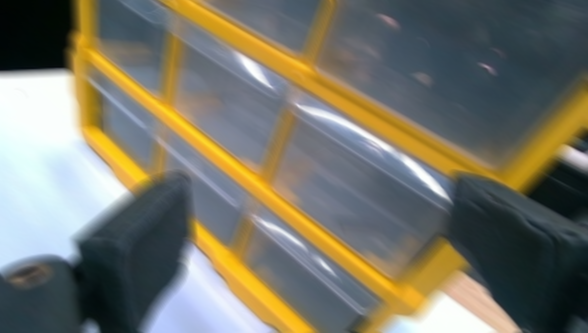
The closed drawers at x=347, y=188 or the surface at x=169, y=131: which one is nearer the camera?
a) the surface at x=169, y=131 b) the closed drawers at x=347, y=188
b) the closed drawers at x=347, y=188
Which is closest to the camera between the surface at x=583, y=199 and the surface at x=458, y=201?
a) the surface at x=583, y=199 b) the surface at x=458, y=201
b) the surface at x=458, y=201
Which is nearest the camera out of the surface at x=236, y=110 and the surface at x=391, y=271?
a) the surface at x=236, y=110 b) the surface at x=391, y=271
b) the surface at x=391, y=271
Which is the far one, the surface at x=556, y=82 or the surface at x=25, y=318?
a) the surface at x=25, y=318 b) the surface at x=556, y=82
b) the surface at x=556, y=82
